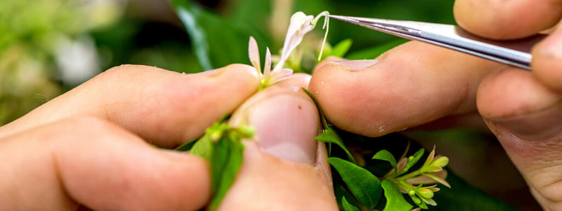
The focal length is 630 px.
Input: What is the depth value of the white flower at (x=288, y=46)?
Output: 5.9 in
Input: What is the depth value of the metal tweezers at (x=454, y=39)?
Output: 5.3 in
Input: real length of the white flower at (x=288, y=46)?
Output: 0.9 in
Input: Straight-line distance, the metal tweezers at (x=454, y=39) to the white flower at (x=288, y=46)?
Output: 1.5 in
